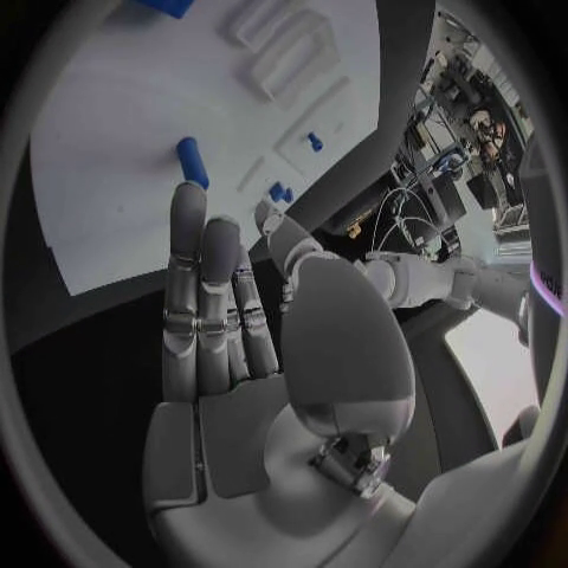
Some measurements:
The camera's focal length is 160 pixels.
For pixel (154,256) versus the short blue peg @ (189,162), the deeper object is pixel (154,256).
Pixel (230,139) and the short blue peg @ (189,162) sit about 0.06 m from each other.
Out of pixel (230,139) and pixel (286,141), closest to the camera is pixel (230,139).
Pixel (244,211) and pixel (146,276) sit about 0.19 m from each other.
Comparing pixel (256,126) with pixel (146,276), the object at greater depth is pixel (146,276).
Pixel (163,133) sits 0.08 m from the camera.
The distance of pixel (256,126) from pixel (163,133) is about 0.09 m.
